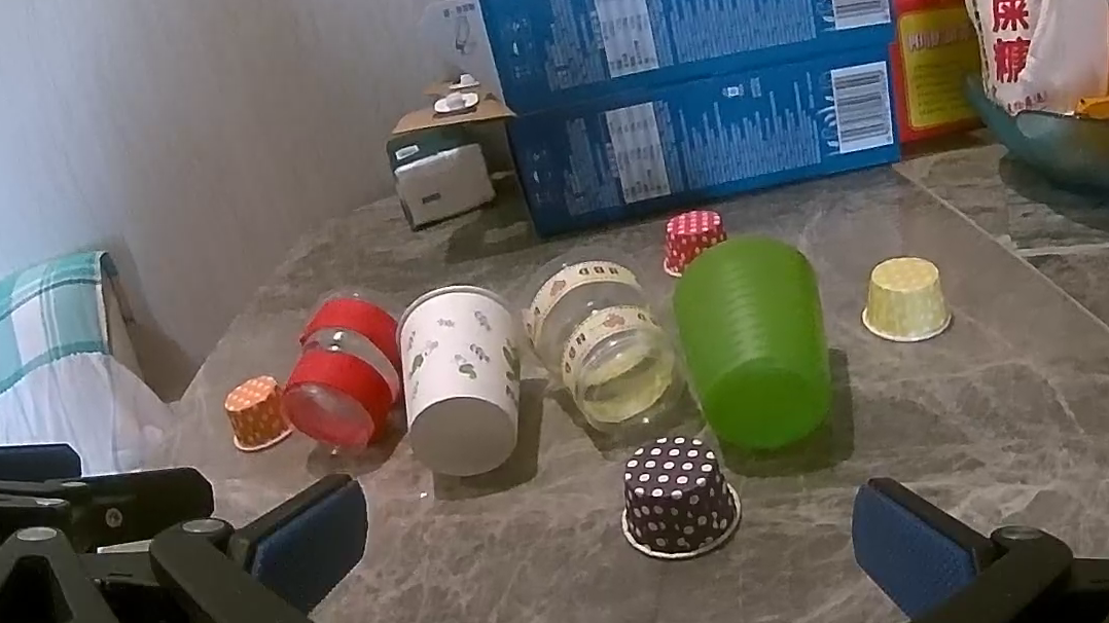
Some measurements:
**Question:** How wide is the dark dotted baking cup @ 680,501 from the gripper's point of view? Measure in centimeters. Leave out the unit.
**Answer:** 4.8

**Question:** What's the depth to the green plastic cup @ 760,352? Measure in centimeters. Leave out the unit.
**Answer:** 31.7

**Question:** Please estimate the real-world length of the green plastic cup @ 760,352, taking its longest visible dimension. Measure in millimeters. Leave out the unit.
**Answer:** 104

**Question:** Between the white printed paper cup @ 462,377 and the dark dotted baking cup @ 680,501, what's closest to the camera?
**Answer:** dark dotted baking cup

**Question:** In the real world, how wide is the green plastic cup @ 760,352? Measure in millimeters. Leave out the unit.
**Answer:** 66

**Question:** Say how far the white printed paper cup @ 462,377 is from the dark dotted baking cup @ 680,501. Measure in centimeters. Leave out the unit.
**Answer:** 12.4

